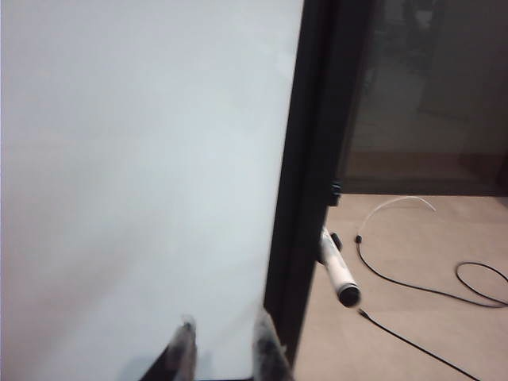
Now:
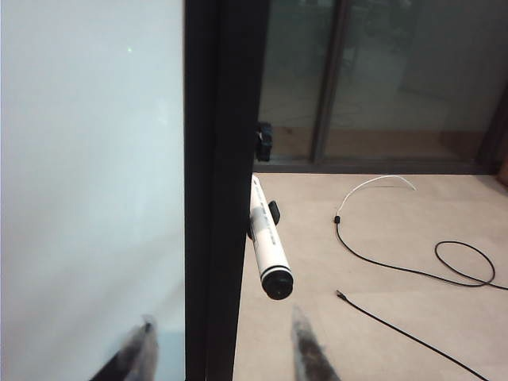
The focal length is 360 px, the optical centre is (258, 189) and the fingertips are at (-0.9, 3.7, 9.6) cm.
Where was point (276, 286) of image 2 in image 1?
[347, 296]
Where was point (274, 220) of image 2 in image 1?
[338, 248]
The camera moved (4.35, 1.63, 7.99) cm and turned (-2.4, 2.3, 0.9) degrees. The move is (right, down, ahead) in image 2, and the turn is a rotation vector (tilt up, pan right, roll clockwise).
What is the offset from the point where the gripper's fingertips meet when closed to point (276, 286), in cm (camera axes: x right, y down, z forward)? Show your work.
Same point in image 1: (347, 296)
Lens distortion: small
With the camera's turn undone = (347, 296) rotated by (2.4, -2.3, -0.9) degrees = (332, 278)
Shift in x = 332 − 276 = 56 px
Pixels from centre = 332 − 258 = 74 px
Depth = (focal length × move right − pixels from centre × move ahead) / shift = (360 × 4.35 − 74 × 7.99) / 56 = (1566 − 591.26) / 56 = 974.74 / 56 = 17.4 cm
Right of the camera = (x − centre x) × depth / focal length = (276 − 258) × 17.4 / 360 = 0.9 cm
Down from the camera = (y − centre y) × depth / focal length = (286 − 189) × 17.4 / 360 = 4.7 cm
Offset = (right, down, depth) − fingertips = (0.9, 4.7, 17.4) − (-0.9, 3.7, 9.6) = (1.8, 1.0, 7.8) cm
Is that point where the fingertips would close? no
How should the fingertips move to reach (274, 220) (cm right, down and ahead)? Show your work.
Same point in image 1: (338, 248)
Lens distortion: small
With the camera's turn undone = (338, 248) rotated by (2.4, -2.3, -0.9) degrees = (323, 231)
Shift in x = 323 − 274 = 49 px
Pixels from centre = 323 − 258 = 65 px
Depth = (focal length × move right − pixels from centre × move ahead) / shift = (360 × 4.35 − 65 × 7.99) / 49 = (1566 − 519.35) / 49 = 1046.65 / 49 = 21.4 cm
Right of the camera = (x − centre x) × depth / focal length = (274 − 258) × 21.4 / 360 = 1.0 cm
Down from the camera = (y − centre y) × depth / focal length = (220 − 189) × 21.4 / 360 = 1.8 cm
Offset = (right, down, depth) − fingertips = (1.0, 1.8, 21.4) − (-0.9, 3.7, 9.6) = (1.9, -1.9, 11.8) cm
Is that point where the fingertips would close? no
